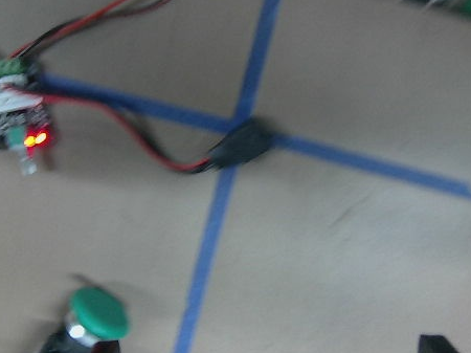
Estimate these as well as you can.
In this image, the green button at column 97, row 309 sits on the gripper's left.
The fingertips would come level with the green button at column 97, row 309 after a forward move of eleven centimetres.
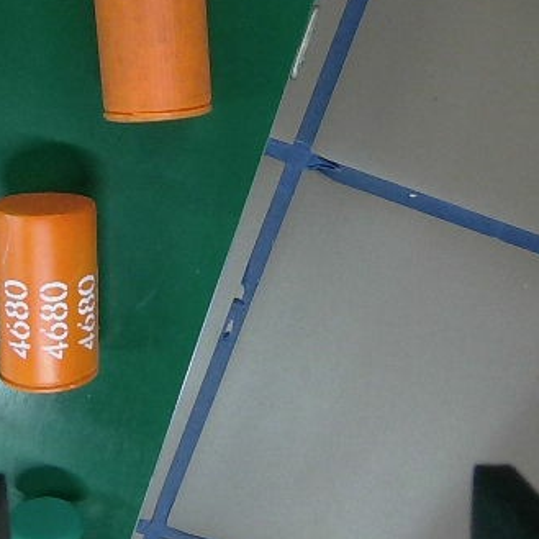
In this image, the green button sits on the gripper's left.
The fingertips would come level with the green button after a forward move of twenty centimetres.
